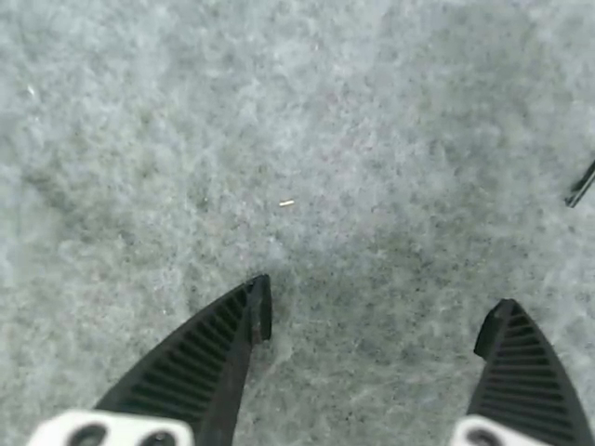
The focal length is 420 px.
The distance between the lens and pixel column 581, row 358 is 5.7 inches.
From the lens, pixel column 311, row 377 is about 5.0 inches away.
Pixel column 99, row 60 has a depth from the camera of 4.4 inches.
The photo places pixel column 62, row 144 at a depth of 4.4 inches.
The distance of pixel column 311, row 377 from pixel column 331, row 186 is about 2.3 inches.
